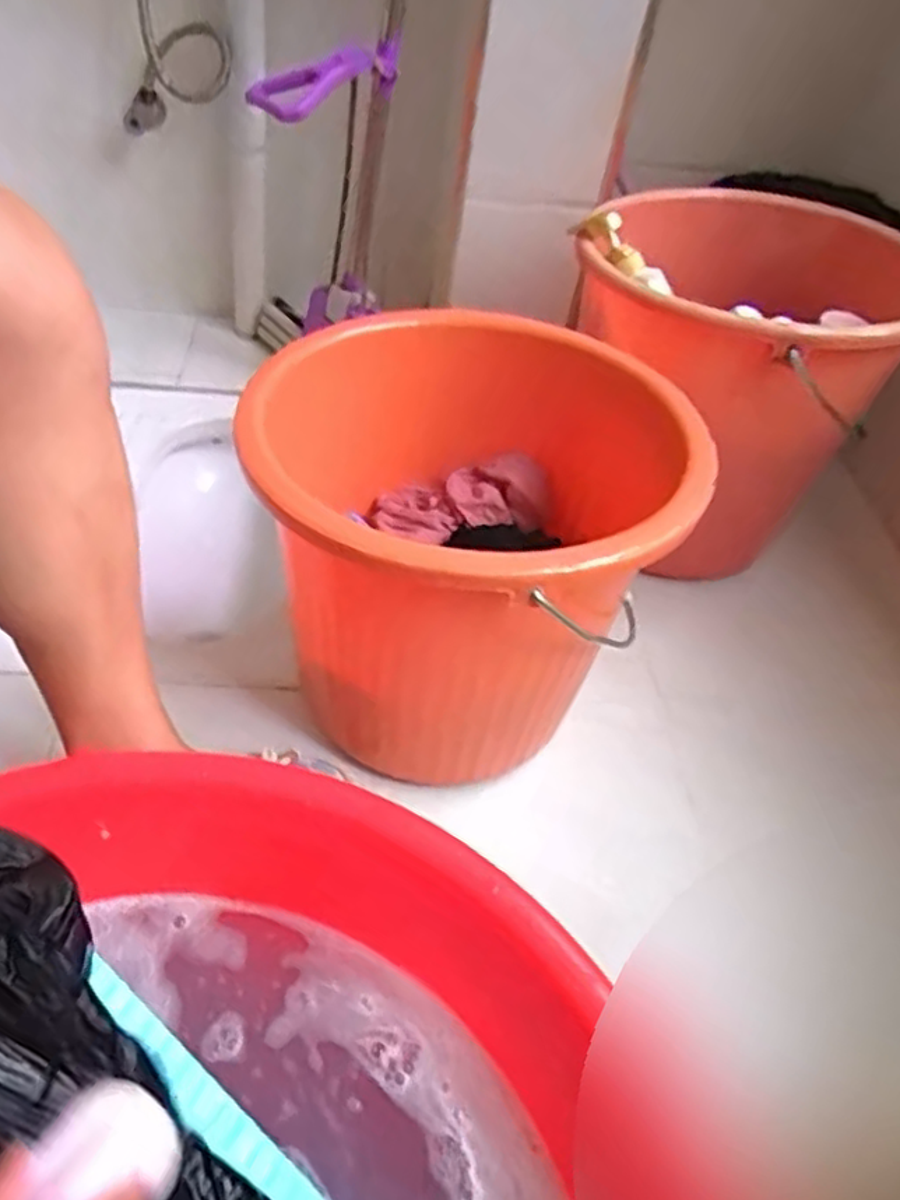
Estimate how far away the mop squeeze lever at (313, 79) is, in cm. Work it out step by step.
Edge pixels: (246, 102), (400, 48)
Physical size: about 17.2 cm
Size in the image = sqrt((400 - 246)^2 + (102 - 48)^2) = 163 px
Focal length: about 810 px
Distance = focal length * physical size / size in the image = 810 * 17.2 / 163 = 85.5 cm
